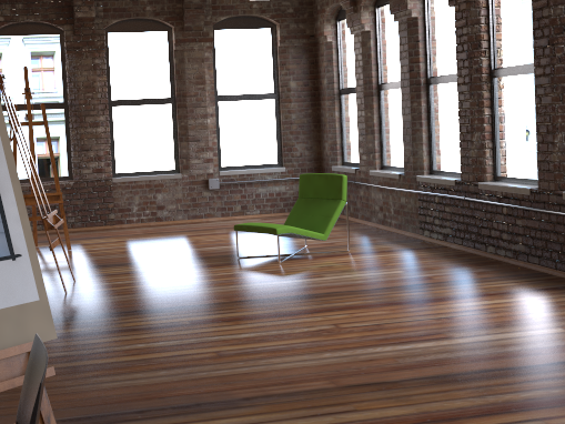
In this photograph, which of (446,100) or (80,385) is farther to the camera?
(446,100)

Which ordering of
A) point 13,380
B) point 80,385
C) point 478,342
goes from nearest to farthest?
point 13,380 < point 80,385 < point 478,342

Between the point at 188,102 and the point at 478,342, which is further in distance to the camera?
the point at 188,102

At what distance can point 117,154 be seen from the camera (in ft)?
44.1

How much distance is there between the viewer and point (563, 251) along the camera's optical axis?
26.2 ft

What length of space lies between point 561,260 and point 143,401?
4271 millimetres

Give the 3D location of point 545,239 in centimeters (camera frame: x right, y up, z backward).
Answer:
(217, -22, -823)

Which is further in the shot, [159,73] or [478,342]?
[159,73]

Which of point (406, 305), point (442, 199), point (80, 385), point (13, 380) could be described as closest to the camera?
point (13, 380)

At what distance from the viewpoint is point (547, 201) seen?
8.14m

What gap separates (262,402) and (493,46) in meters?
5.41

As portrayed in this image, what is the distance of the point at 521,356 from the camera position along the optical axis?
5.52 m

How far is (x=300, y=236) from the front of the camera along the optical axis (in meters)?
9.75

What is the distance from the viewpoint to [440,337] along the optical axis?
6.05m

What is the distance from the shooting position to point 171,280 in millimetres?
8705

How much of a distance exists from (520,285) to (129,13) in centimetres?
746

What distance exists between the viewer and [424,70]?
34.9 feet

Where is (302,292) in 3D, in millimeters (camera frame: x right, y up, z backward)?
(156, -634, -7809)

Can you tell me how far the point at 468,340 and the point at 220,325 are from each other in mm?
1698

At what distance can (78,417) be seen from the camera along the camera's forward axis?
4714mm

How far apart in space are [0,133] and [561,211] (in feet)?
18.1

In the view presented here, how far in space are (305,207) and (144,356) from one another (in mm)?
4498

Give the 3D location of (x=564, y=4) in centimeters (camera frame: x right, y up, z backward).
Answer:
(222, 164, -779)
